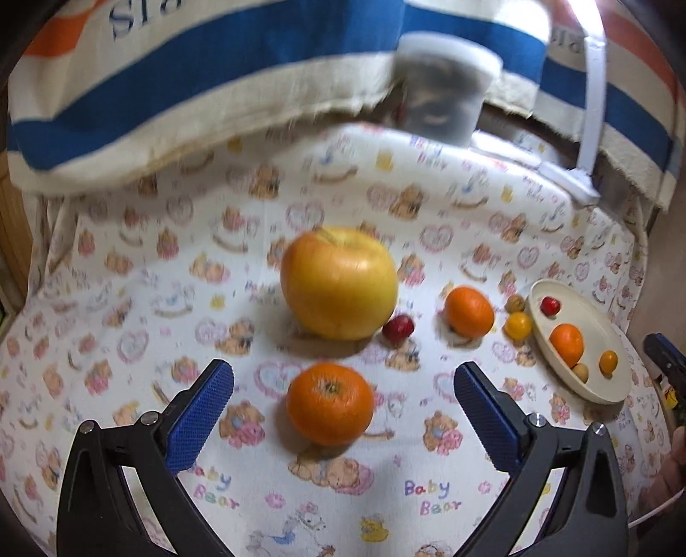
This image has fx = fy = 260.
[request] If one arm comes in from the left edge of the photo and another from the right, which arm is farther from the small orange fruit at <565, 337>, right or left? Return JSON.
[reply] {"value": "left"}
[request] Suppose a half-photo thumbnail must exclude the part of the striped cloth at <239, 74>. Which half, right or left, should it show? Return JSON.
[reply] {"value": "right"}
